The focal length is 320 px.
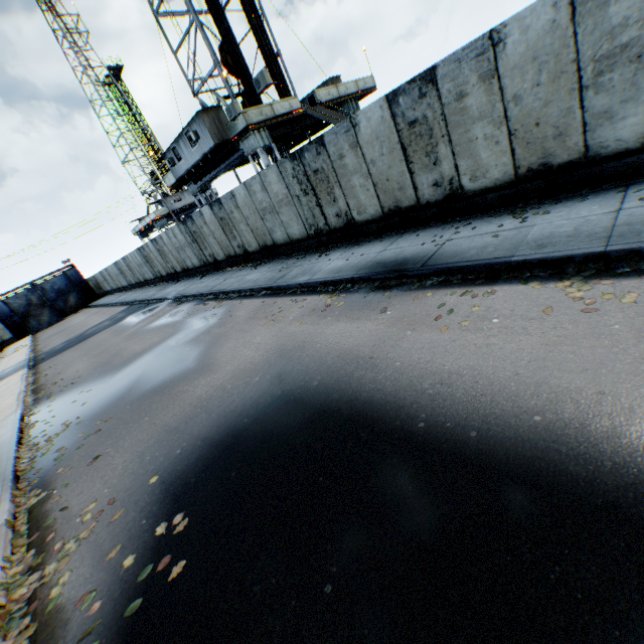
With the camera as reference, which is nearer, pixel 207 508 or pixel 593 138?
pixel 207 508

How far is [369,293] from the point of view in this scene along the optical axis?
7.22m

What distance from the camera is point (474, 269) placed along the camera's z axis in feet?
19.3

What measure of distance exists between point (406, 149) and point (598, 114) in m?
3.89

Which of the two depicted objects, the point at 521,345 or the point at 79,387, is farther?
the point at 79,387

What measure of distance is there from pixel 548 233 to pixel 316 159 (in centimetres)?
736

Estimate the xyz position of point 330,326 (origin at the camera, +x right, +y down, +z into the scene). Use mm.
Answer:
(175, 93, 6586)

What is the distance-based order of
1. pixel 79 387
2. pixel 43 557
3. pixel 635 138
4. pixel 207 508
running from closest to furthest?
pixel 207 508, pixel 43 557, pixel 635 138, pixel 79 387

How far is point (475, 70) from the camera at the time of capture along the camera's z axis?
6637 millimetres

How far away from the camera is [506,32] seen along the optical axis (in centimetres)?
603

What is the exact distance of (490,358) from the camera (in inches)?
153

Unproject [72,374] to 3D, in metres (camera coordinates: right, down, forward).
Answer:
(-9.88, 2.10, 12.77)

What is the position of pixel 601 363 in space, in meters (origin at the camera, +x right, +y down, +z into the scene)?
(2.77, 0.41, 3.19)

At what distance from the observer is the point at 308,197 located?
11.6 meters

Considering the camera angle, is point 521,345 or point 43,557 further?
point 43,557

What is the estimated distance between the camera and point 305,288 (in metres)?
9.54

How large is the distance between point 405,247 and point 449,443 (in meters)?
6.15

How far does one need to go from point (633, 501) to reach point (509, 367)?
1625 mm

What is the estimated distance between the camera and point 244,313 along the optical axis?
1008cm

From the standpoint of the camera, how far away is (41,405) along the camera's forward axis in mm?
10805

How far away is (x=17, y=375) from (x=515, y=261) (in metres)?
23.3

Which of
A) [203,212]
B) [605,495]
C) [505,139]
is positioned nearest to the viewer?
[605,495]

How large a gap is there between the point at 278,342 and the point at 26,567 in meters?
4.86
